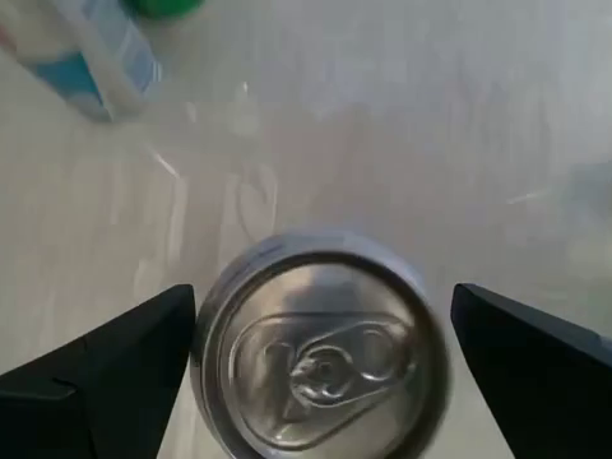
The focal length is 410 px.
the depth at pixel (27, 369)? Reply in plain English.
In this image, the depth of pixel (27, 369) is roughly 0.061 meters.
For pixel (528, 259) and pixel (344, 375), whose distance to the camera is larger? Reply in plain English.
Between pixel (528, 259) and pixel (344, 375), the more distant from the lens is pixel (528, 259).
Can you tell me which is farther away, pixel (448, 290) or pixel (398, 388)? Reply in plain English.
Out of pixel (448, 290) and pixel (398, 388), the one further from the camera is pixel (448, 290).
